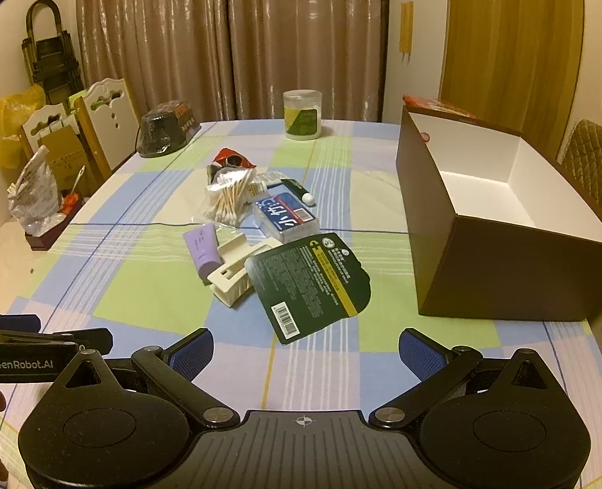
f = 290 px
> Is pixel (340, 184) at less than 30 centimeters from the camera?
No.
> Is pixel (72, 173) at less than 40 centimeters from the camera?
No.
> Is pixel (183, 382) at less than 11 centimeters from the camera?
Yes.
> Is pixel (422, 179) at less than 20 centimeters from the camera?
No.
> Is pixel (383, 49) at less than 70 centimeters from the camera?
No.
